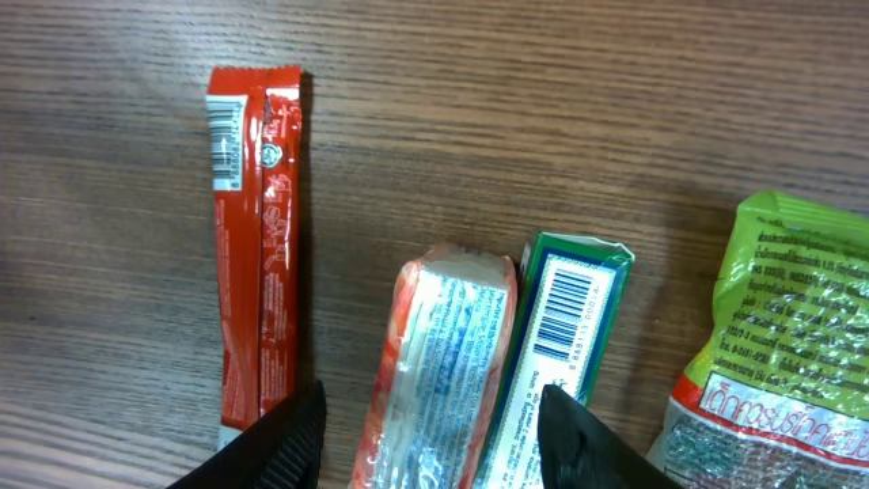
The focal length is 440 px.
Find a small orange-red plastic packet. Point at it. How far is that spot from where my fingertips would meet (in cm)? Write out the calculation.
Where the fingertips would meet: at (429, 405), depth ~ 9.5 cm
Small orange-red plastic packet: at (251, 101), depth ~ 14.7 cm
Forward = object depth - fingertip depth = 14.7 - 9.5 = 5.2 cm
Right of the fingertips ~ -6.0 cm
Down from the fingertips ~ -8.3 cm
Distance = sqrt(forward**2 + right**2 + down**2) = sqrt(5.2**2 + (-6.0)**2 + (-8.3)**2) = 11.5 cm
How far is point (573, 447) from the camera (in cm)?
7.1
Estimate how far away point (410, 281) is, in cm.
10.0
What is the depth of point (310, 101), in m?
0.150
